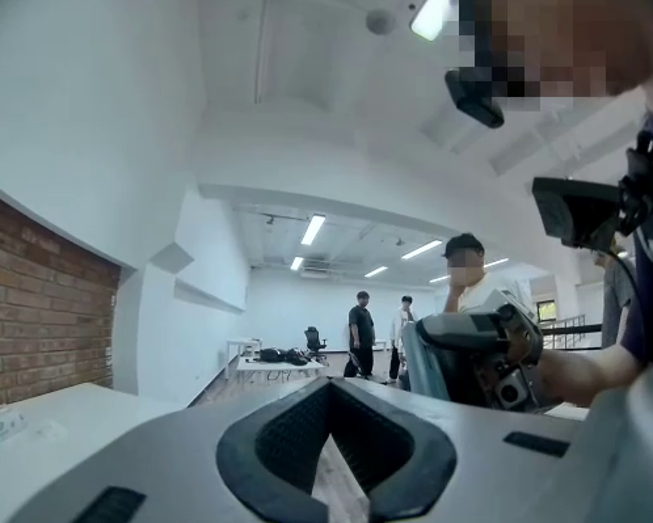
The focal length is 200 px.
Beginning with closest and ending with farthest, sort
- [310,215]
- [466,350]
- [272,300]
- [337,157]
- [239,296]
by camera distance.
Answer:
[466,350] < [337,157] < [310,215] < [239,296] < [272,300]

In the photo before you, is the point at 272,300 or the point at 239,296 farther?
the point at 272,300

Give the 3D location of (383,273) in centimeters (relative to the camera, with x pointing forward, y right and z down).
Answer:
(465.2, 137.0, 27.1)

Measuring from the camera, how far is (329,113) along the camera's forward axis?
1.786 m

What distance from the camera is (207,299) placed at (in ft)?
7.935

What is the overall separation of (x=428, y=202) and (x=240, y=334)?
14.181ft

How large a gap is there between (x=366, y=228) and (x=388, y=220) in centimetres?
161.4

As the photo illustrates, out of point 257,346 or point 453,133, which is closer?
point 453,133

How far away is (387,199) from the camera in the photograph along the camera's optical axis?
1.738m

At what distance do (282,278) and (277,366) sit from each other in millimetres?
3119

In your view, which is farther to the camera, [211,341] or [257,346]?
[257,346]

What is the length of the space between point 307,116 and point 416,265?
12.581ft

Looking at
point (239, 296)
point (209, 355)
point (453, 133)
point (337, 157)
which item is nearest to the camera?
point (337, 157)

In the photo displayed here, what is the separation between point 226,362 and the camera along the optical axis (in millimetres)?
2797

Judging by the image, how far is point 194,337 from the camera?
6.428 ft

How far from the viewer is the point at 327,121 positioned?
5.747 feet

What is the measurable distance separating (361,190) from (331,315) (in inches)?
138.99

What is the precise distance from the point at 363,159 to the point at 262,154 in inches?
35.58

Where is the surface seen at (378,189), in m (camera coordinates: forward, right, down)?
(1.732, 0.464, -0.657)

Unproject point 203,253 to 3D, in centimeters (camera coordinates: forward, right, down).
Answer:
(196.5, -133.2, -10.8)

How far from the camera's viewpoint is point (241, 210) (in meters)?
2.976

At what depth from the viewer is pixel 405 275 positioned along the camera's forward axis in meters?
4.702

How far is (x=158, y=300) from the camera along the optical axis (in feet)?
3.385
